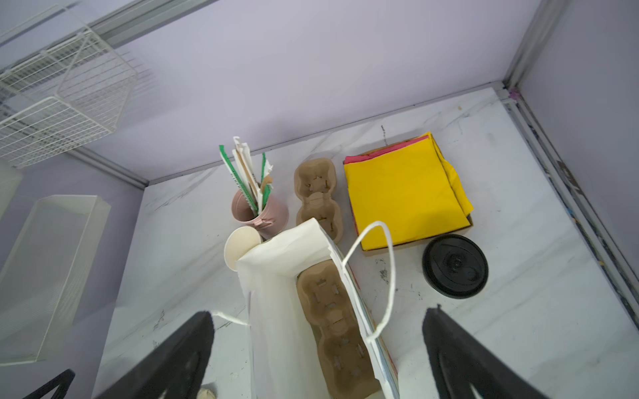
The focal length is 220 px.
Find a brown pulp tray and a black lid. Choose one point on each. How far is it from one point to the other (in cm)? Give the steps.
Brown pulp tray: at (342, 352), depth ≈ 40.3 cm
Black lid: at (453, 261), depth ≈ 33.5 cm
Gap across the image ≈ 23.5 cm
Depth gap = 40.3 - 33.5 = 6.8 cm
Straight-line distance = √(gap across the image² + depth gap²) = √(23.5² + 6.8²) = 24.5 cm
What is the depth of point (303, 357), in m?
0.341
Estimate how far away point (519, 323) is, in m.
0.377
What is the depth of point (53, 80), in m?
0.457
